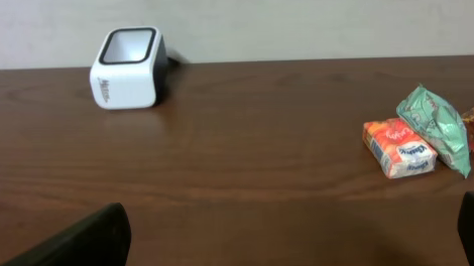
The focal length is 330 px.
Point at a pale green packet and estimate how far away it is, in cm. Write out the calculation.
Location: (425, 110)
Edges: (410, 95), (469, 155)
Span in the image = √((469 − 410)² + (155 − 95)²) = 84 px
True span ≈ 9.8 cm
Distance = focal length × true span / span in the image = 330 × 9.8 / 84 = 38.5 cm
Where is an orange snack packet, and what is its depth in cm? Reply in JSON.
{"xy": [404, 154], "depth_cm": 34.0}
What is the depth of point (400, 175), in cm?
34.3
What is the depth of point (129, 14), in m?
0.555
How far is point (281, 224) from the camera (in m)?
0.299
